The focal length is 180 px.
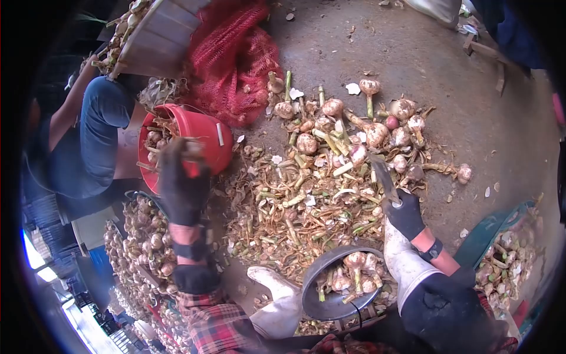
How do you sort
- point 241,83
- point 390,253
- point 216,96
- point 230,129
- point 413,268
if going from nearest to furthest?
point 413,268, point 390,253, point 216,96, point 241,83, point 230,129

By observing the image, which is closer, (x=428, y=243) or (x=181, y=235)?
(x=181, y=235)

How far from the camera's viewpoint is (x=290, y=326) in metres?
0.417

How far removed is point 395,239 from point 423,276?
0.189 metres

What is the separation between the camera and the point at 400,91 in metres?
0.405

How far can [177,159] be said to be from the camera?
0.215 meters

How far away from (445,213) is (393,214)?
0.296 meters

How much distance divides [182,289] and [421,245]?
17.89 inches

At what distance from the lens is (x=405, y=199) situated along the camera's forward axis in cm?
32.4

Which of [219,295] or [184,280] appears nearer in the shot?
[184,280]

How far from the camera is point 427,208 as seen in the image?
1.451 feet

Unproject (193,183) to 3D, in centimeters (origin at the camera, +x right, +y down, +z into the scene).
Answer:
(-15.2, 0.2, 23.9)

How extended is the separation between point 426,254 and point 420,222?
0.070 m

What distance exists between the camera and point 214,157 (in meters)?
0.469

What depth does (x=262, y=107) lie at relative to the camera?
1.683ft

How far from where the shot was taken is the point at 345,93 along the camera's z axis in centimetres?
45.4

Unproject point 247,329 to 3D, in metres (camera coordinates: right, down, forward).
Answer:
(-0.082, 0.250, 0.226)

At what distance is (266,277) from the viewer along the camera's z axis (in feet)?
1.818

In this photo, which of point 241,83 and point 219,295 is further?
point 241,83

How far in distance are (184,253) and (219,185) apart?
15.68 inches

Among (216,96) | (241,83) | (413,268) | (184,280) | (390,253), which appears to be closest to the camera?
(184,280)

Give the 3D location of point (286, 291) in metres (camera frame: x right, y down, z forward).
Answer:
(-0.030, 0.360, 0.525)

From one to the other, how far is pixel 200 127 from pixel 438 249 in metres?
0.610
